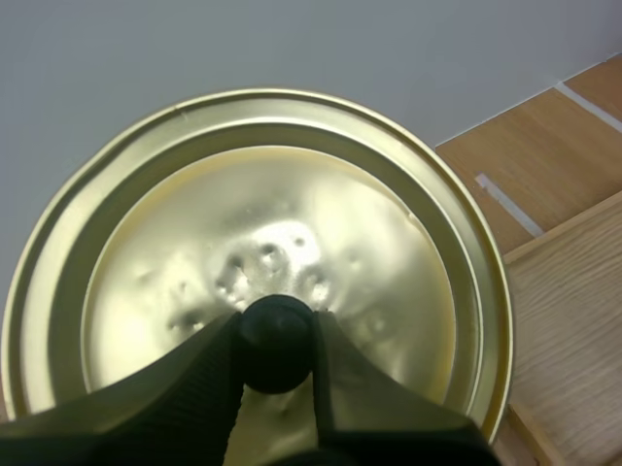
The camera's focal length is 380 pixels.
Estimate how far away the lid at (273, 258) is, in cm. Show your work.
Physical size ~ 17.0 cm
Endpoints: (26, 248), (502, 269)
Size in pixels = sqrt((502 - 26)**2 + (269 - 248)**2) = 476 px
Depth = focal length * physical size / size in pixels = 380 * 17.0 / 476 = 13.6 cm
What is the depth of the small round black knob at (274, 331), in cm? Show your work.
Physical size ~ 3.1 cm
Endpoints: (274, 295), (274, 393)
Size in pixels = 393 - 295 = 98 px
Depth = focal length * physical size / size in pixels = 380 * 3.1 / 98 = 12.0 cm
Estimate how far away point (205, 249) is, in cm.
14.4
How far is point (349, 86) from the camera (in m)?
0.294
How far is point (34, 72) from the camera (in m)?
0.186
